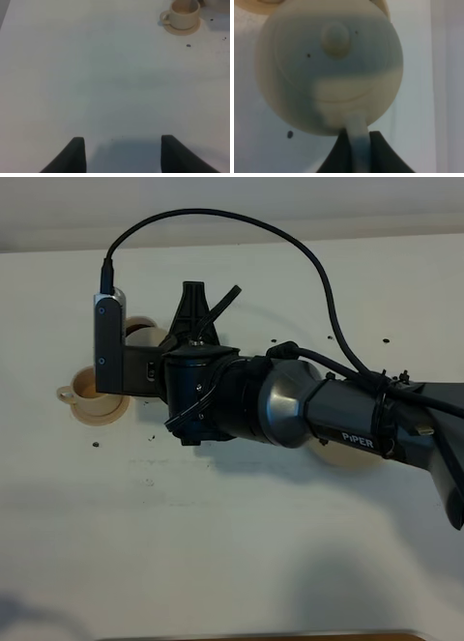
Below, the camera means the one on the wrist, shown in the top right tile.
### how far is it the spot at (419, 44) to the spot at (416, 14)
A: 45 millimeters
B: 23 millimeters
A

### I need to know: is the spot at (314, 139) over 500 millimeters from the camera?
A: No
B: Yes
A

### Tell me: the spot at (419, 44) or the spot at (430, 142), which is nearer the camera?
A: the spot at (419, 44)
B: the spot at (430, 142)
A

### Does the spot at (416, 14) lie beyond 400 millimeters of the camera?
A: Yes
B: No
B

